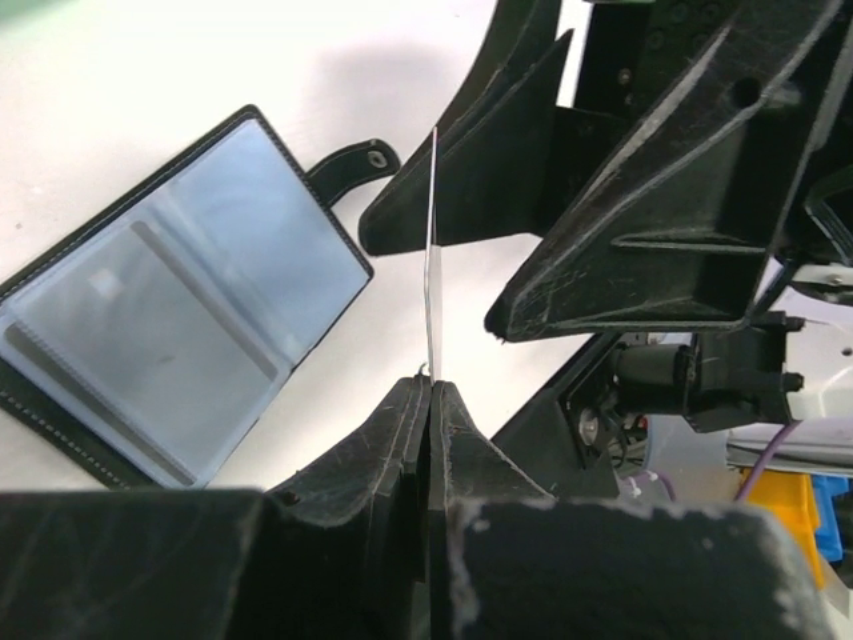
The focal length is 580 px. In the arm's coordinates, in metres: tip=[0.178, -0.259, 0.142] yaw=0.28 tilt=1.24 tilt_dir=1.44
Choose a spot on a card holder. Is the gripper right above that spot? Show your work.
Card holder: pixel (137, 343)
Where the gripper would land: (204, 399)
Error right in the picture ≈ -0.028 m
Error up in the picture ≈ 0.019 m
Picture right, in the arm's axes = (cos(yaw), sin(yaw)) = (cos(0.28), sin(0.28)) = (0.961, 0.276)
Picture up, in the arm's axes = (-sin(yaw), cos(yaw)) = (-0.276, 0.961)
Move = error right × picture right + error up × picture up = -0.028 × (0.961, 0.276) + 0.019 × (-0.276, 0.961) = (-0.032, 0.011) m
Target = tip + move = (0.178, -0.259) + (-0.032, 0.011) = (0.146, -0.248) m
Length of the move = √((-0.032)² + 0.011²) = 0.034 m
Lined up (within 0.02 m)? 0.034 ≥ 0.02, so no
